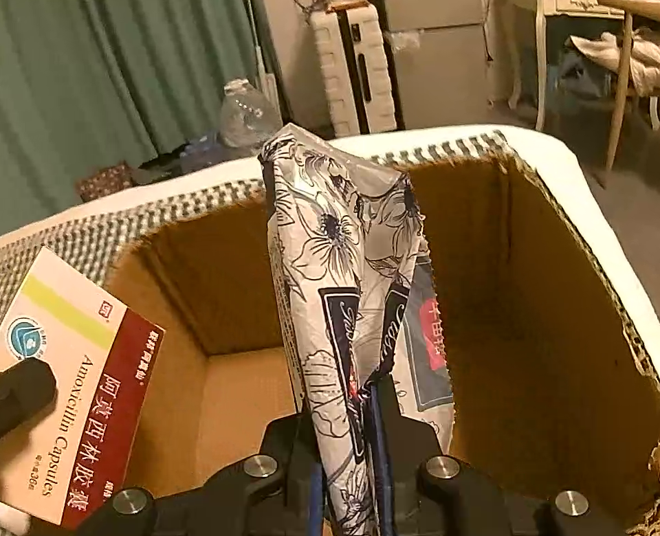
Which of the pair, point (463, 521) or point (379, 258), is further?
point (379, 258)

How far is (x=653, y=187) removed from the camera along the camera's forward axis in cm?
131.4

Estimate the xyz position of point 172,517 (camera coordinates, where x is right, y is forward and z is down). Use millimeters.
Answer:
(-29, 64, 45)

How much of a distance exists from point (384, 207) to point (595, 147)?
190.2 cm

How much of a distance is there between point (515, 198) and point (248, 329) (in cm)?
22.6

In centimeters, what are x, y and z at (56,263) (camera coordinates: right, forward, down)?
(-11.8, 15.6, -0.2)

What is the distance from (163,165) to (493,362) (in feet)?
7.12

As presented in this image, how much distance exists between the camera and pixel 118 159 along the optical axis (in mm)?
2082

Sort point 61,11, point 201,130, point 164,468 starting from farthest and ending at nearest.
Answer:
point 201,130
point 61,11
point 164,468

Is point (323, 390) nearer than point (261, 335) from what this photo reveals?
Yes

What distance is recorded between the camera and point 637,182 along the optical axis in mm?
1353

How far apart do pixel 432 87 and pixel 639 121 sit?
1.17 metres

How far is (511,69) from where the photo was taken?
1.79 meters

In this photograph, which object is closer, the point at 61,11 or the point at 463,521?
the point at 463,521

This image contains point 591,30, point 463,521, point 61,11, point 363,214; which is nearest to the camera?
point 463,521

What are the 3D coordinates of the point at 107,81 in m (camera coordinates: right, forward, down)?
(-1.213, 1.917, -1.010)

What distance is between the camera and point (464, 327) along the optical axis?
0.33 m

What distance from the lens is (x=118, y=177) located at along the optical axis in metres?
1.87

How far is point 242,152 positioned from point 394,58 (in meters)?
0.72

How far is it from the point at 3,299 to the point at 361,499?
70.1 cm

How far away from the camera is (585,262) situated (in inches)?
6.78

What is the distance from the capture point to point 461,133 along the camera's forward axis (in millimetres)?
538

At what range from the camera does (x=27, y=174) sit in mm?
1322
